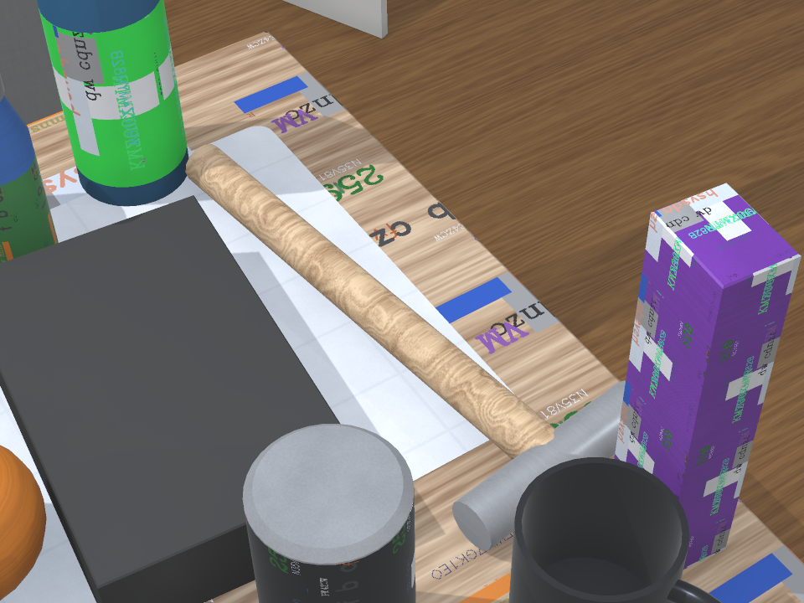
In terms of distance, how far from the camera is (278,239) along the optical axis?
79.5 cm

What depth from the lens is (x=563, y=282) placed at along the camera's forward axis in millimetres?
1693

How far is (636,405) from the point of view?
626 millimetres

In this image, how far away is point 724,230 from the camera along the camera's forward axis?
21.48 inches

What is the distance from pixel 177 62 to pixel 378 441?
150.3cm

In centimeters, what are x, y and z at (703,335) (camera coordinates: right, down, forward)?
(11.4, 1.3, 55.1)

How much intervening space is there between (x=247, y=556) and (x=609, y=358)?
1006mm

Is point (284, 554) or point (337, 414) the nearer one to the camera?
point (284, 554)

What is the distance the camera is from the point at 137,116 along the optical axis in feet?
2.629

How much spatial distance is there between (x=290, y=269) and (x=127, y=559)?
0.231 metres

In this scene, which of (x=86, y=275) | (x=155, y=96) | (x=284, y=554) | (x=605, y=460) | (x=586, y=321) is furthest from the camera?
(x=586, y=321)

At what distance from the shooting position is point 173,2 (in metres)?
2.089

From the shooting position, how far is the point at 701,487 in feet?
2.043

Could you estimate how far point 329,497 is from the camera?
0.552 m

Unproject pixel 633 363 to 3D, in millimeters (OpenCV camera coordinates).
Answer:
(98, 26, 613)

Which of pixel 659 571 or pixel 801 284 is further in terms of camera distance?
pixel 801 284

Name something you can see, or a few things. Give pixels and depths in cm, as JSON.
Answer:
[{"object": "box", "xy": [704, 353], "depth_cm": 55.5}]

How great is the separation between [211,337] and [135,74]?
0.538 ft
